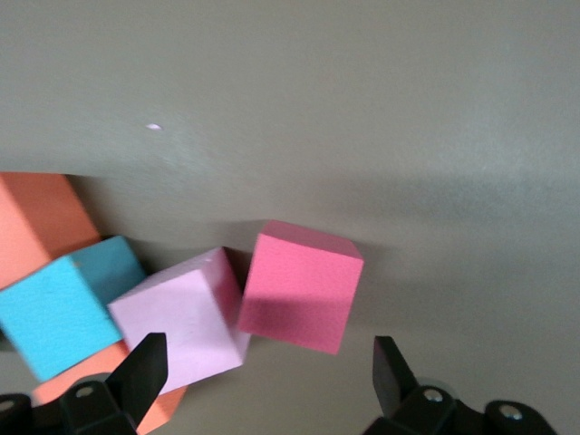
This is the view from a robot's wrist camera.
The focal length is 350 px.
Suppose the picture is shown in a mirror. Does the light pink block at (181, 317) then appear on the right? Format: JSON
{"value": "yes"}
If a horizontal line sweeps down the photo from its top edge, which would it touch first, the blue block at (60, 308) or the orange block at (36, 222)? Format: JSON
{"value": "the orange block"}
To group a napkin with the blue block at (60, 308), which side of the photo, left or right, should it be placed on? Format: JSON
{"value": "left"}
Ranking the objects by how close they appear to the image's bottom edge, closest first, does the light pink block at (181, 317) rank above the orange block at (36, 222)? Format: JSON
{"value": "yes"}
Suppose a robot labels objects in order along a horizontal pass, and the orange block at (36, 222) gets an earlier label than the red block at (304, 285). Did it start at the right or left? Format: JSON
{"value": "left"}
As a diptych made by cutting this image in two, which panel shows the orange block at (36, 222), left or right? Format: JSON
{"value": "left"}
